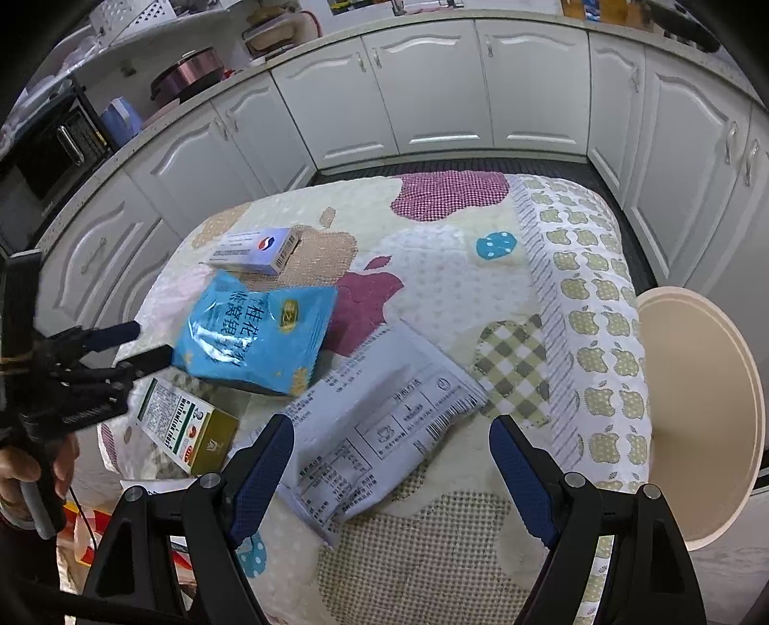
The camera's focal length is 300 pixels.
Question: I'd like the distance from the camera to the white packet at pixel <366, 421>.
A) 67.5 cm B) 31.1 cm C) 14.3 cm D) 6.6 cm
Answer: C

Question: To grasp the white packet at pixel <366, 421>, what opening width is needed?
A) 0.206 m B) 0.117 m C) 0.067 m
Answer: C

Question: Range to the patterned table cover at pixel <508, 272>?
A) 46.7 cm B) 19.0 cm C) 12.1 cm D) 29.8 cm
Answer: B

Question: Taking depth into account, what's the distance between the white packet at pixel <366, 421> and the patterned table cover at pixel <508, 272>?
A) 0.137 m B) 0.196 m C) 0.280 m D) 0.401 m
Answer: A

